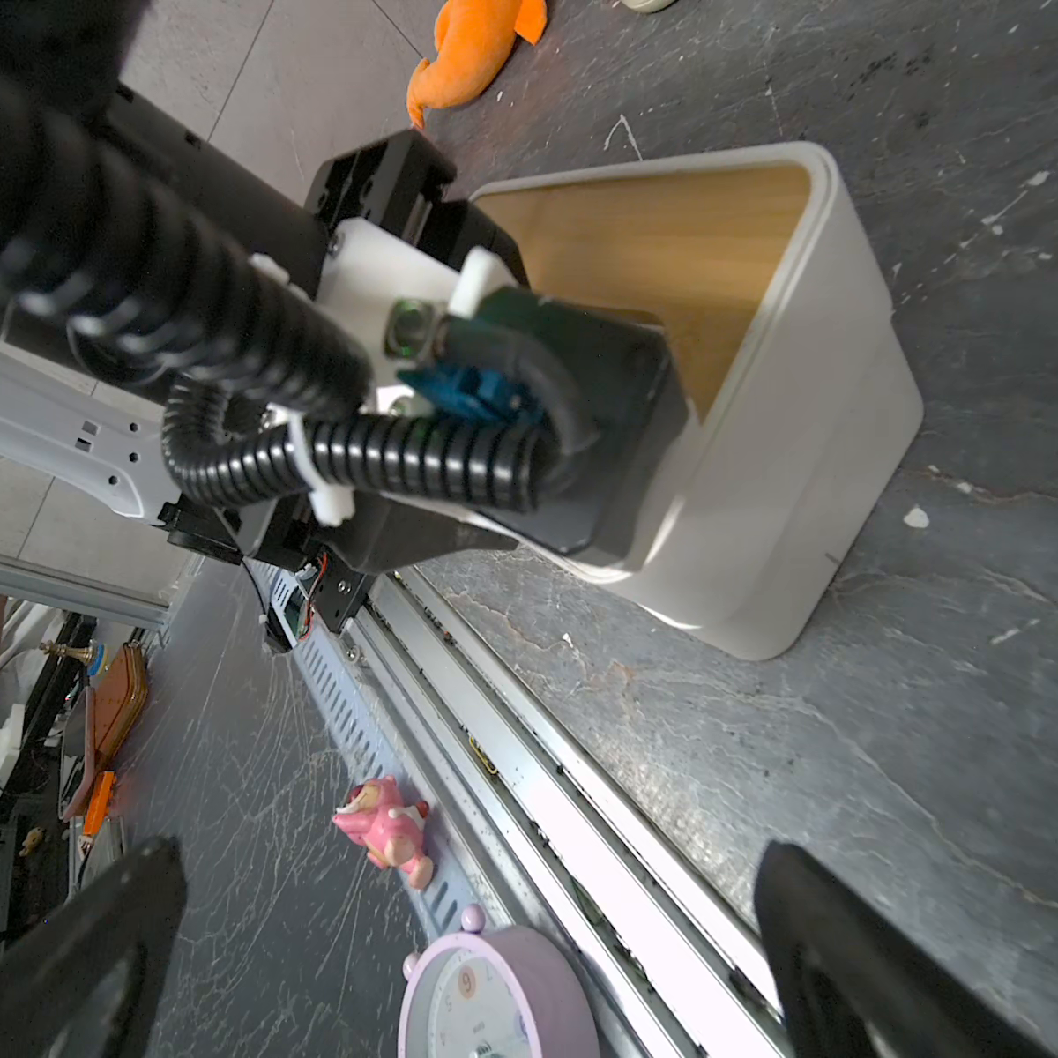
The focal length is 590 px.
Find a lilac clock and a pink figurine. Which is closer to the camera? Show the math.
Lilac clock: pixel (485, 999), depth ≈ 24.7 cm
Pink figurine: pixel (384, 830), depth ≈ 31.5 cm
Compare the depths: 24.7 < 31.5
Answer: lilac clock
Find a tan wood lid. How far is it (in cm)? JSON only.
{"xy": [659, 244], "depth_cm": 18.6}
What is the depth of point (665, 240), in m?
0.18
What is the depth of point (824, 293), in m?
0.16
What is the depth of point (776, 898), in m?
0.10
